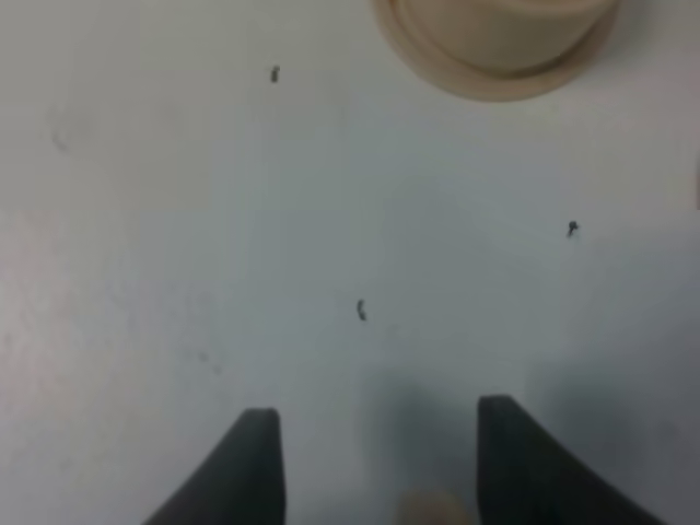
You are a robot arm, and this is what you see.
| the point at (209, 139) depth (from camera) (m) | 0.19 |
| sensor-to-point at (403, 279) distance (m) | 0.19 |
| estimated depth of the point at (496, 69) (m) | 0.19 |
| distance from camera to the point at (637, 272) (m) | 0.19 |
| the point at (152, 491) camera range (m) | 0.18 |
